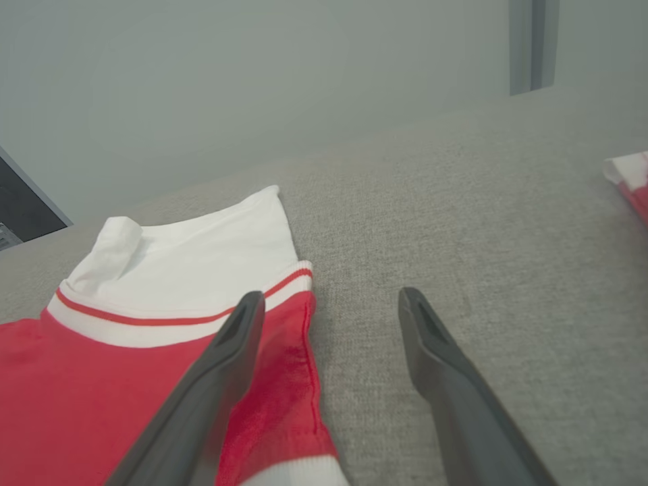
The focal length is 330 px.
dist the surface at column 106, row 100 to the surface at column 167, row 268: 49.2 centimetres.
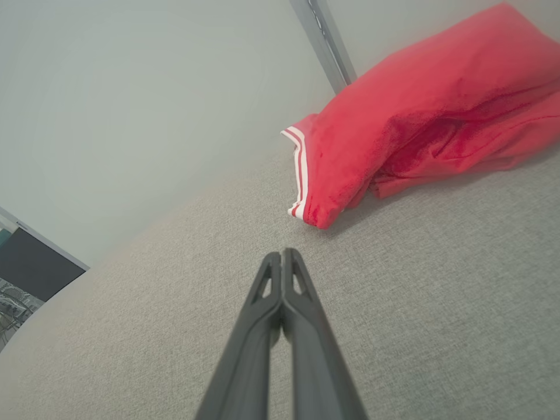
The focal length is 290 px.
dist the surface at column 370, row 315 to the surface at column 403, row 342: 2.5 centimetres.
